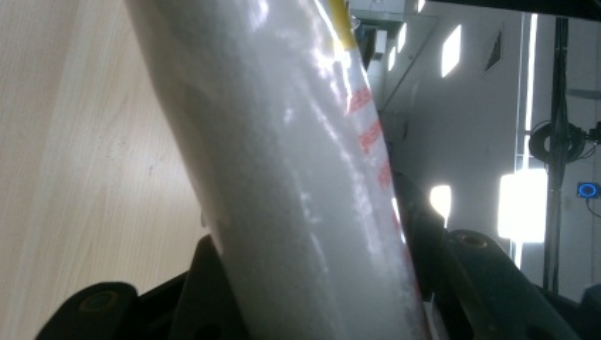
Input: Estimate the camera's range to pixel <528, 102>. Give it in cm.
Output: 233.6 centimetres
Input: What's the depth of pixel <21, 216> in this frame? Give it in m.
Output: 0.194 metres
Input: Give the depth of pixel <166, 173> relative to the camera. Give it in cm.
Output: 37.0 centimetres
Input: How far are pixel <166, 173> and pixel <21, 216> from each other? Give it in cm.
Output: 17.9 centimetres
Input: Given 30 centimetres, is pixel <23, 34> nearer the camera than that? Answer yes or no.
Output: yes
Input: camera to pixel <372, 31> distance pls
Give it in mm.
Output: 3656 millimetres
